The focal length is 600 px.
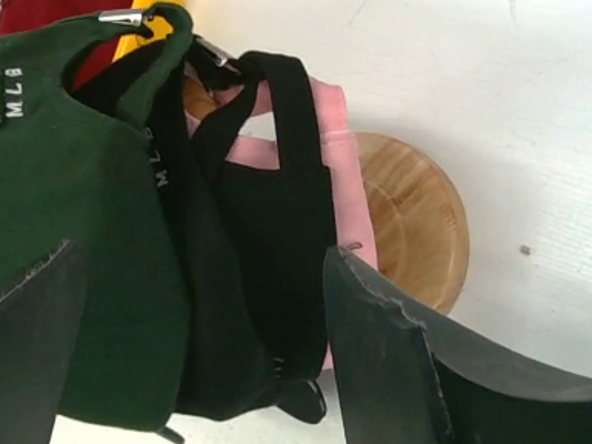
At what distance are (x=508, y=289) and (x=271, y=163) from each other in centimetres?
20.9

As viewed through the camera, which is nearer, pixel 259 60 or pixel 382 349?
pixel 382 349

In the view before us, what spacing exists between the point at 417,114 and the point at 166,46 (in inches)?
9.33

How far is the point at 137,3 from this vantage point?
1.705ft

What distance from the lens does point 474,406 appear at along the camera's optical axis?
65 millimetres

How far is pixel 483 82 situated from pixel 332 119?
194mm

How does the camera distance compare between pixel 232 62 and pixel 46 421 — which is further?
pixel 232 62

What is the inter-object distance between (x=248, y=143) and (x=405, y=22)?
0.254 metres

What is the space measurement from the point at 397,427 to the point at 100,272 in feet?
0.419

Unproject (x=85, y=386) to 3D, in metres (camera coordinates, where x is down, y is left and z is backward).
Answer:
(0.057, 0.073, -0.206)

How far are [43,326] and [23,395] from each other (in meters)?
0.015

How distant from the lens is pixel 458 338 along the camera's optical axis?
93 mm

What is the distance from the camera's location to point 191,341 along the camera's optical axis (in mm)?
215

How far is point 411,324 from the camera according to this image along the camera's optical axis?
9.6 centimetres

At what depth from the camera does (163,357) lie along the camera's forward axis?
0.210 metres

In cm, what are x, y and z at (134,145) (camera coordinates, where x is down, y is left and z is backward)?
(-2.5, 5.3, -19.4)

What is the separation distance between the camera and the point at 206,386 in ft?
0.744

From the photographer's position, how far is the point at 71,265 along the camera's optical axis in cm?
13.5

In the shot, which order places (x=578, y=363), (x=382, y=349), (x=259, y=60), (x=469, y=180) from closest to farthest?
(x=382, y=349), (x=259, y=60), (x=578, y=363), (x=469, y=180)

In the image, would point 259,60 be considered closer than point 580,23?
Yes

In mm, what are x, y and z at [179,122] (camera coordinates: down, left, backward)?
(-37, 43, -218)

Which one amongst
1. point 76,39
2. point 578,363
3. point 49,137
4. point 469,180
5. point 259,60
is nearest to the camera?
point 49,137

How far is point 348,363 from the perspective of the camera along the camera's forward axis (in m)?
0.126
